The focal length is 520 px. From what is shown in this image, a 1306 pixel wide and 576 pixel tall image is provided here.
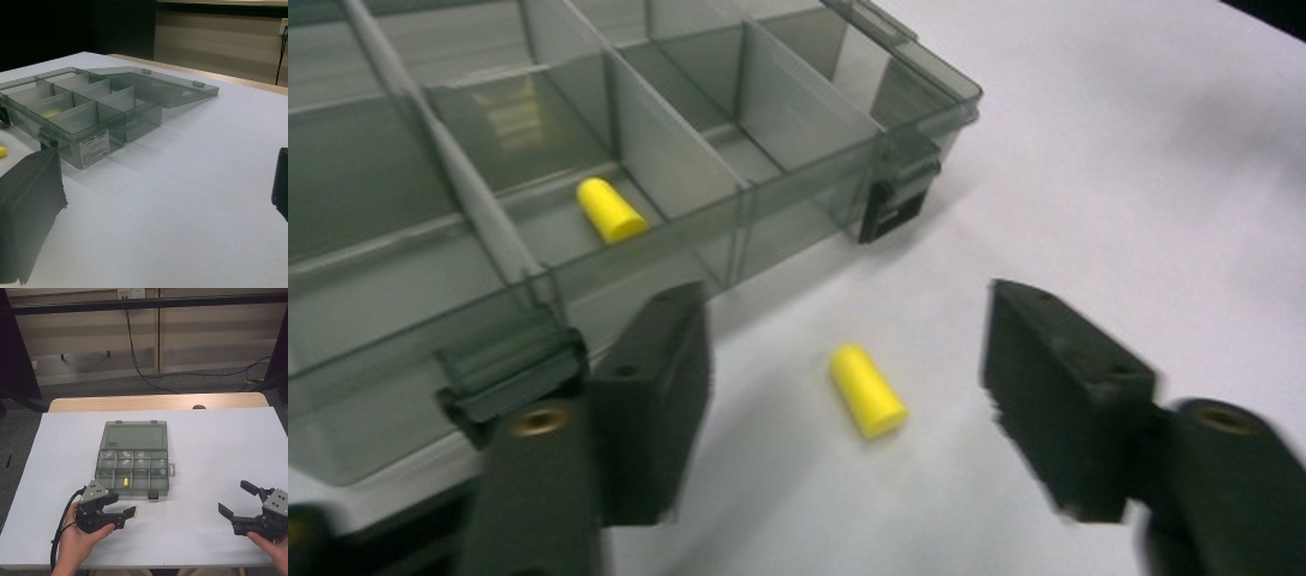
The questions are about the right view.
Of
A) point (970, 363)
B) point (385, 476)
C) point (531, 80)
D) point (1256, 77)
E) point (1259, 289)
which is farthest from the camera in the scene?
point (1256, 77)

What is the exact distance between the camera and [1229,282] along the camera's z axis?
0.204 meters

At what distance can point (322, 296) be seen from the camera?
0.416 ft

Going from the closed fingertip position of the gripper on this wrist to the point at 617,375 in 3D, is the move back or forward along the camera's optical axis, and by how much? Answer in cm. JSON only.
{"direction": "back", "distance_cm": 4.5}

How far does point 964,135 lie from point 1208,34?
10.88 inches

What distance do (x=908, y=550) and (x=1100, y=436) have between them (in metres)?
0.070

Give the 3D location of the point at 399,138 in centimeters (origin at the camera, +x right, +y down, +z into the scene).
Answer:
(-9.4, -3.6, 12.2)

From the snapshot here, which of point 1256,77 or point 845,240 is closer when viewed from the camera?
point 845,240

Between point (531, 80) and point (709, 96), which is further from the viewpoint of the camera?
point (709, 96)

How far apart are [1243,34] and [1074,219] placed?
1.008 feet

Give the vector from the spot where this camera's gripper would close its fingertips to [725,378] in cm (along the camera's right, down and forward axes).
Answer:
(-2.8, 1.6, 2.4)

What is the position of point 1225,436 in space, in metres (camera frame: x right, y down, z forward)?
(0.050, 0.017, 0.061)

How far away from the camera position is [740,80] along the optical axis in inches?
7.13

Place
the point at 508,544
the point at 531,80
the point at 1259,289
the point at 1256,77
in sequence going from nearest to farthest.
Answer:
the point at 508,544 → the point at 531,80 → the point at 1259,289 → the point at 1256,77

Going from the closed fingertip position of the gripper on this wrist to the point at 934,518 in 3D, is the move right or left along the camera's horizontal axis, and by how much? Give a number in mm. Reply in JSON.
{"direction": "right", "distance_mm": 24}

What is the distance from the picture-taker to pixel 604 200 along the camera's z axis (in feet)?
0.484

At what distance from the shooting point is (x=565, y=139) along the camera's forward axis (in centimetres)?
15.4

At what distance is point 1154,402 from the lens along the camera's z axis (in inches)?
2.62

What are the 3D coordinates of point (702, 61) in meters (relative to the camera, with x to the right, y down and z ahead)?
(-0.030, -0.072, 0.165)

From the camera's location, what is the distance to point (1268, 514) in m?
0.051

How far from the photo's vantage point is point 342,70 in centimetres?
16.0

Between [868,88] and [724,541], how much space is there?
16.7 cm

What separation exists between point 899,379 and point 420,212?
13.9cm

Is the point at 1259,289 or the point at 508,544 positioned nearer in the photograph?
the point at 508,544

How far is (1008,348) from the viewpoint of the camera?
8.6cm

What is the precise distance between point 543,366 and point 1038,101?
0.256 m

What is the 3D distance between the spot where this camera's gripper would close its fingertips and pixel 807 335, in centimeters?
3.8
